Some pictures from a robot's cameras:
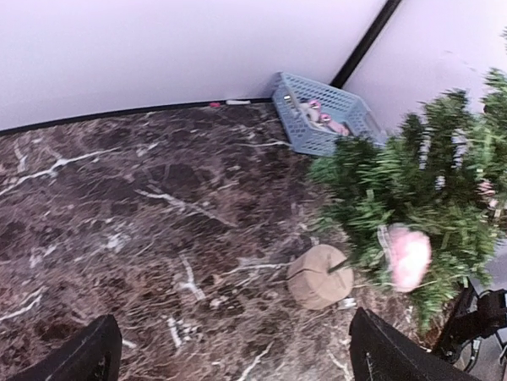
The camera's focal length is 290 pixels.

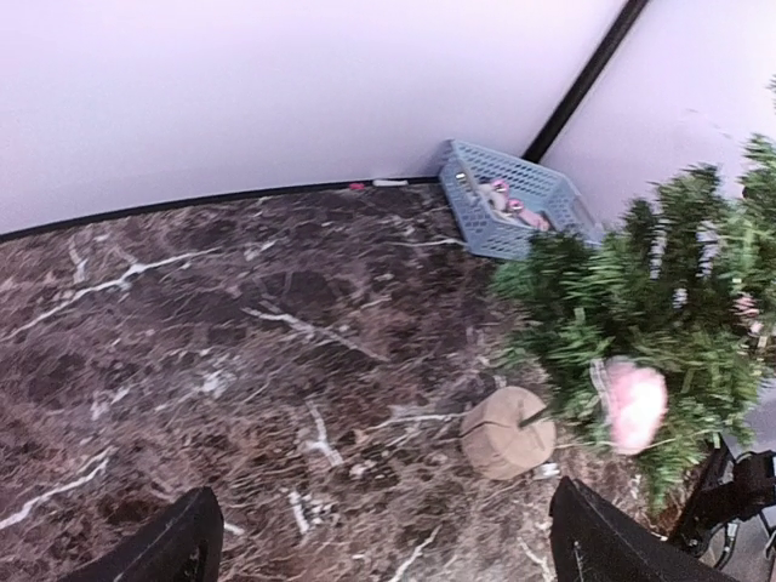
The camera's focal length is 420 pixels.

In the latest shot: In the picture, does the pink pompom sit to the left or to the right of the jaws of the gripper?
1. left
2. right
2
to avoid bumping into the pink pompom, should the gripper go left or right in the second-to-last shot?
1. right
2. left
2
